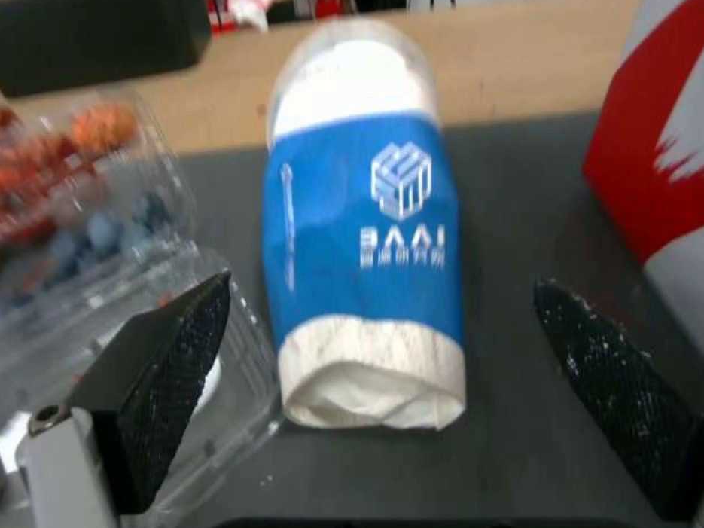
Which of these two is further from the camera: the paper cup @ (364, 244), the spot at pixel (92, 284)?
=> The spot at pixel (92, 284)
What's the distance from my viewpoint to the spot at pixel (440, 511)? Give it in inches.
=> 5.6 inches
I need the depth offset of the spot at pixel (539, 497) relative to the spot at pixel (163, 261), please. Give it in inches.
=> -2.9 inches
